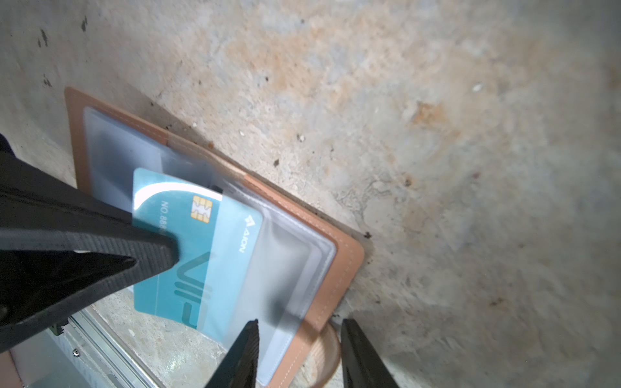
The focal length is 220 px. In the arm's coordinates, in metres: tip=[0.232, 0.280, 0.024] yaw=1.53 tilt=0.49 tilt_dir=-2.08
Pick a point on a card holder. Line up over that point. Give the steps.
Card holder: pixel (307, 259)
Where the gripper would land: (305, 320)
Offset right in the image ≈ 0.001 m
Offset up in the image ≈ 0.030 m
Image right, in the arm's axes = (cos(yaw), sin(yaw)) = (cos(1.53), sin(1.53)) = (0.041, 0.999)
Image up, in the arm's axes = (-sin(yaw), cos(yaw)) = (-0.999, 0.041)
Move = offset right × image right + offset up × image up = 0.001 × (0.041, 0.999) + 0.030 × (-0.999, 0.041) = (-0.030, 0.002) m
New position = tip + move = (0.232, 0.280) + (-0.030, 0.002) = (0.202, 0.282) m
Length of the move = √((-0.030)² + 0.002²) = 0.030 m
Lined up before the move (within 0.02 m)? 0.030 ≥ 0.02, so no
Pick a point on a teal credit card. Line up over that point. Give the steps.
Teal credit card: pixel (214, 227)
Where the gripper would land: (305, 320)
Offset right in the image ≈ -0.042 m
Offset up in the image ≈ 0.040 m
Image right, in the arm's axes = (cos(yaw), sin(yaw)) = (cos(1.53), sin(1.53)) = (0.041, 0.999)
Image up, in the arm's axes = (-sin(yaw), cos(yaw)) = (-0.999, 0.041)
Move = offset right × image right + offset up × image up = -0.042 × (0.041, 0.999) + 0.040 × (-0.999, 0.041) = (-0.042, -0.040) m
New position = tip + move = (0.232, 0.280) + (-0.042, -0.040) = (0.190, 0.240) m
Length of the move = √((-0.042)² + (-0.040)²) = 0.058 m
Lined up before the move (within 0.02 m)? 0.058 ≥ 0.02, so no
